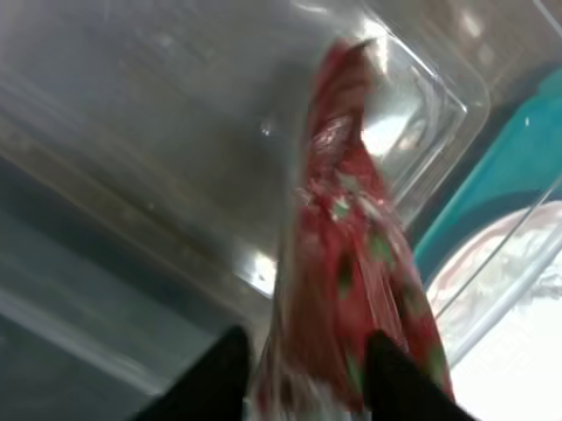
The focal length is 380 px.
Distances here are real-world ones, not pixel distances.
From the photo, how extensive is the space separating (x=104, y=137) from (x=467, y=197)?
209mm

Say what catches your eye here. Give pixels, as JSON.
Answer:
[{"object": "clear tub", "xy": [109, 129]}, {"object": "red-and-silver wrapper", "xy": [350, 222]}]

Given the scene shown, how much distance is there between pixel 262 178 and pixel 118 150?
78 millimetres

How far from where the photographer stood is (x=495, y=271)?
0.773 ft

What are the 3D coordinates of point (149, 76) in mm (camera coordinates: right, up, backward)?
(-68, 69, -201)

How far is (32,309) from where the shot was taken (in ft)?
0.743

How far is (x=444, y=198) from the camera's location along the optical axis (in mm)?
222

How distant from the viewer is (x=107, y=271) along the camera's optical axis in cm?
22.4

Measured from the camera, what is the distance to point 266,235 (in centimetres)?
22.3

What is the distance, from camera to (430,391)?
6.1 centimetres

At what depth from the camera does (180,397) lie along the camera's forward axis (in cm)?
6.2

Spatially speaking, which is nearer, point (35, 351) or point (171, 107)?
point (171, 107)

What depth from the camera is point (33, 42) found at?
0.194m

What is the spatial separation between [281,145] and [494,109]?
0.126 m

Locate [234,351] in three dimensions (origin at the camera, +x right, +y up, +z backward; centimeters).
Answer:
(-0.9, -2.9, -7.9)

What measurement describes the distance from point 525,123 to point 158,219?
0.724 feet
